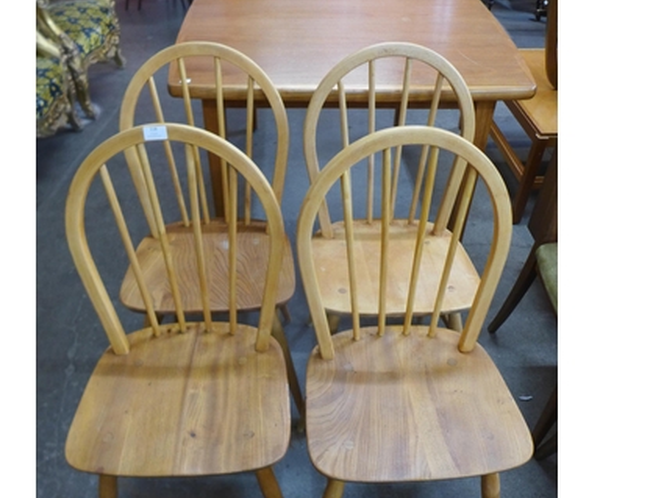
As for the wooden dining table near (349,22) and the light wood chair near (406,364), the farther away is the wooden dining table.
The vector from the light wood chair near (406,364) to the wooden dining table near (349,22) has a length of 1.062 meters.
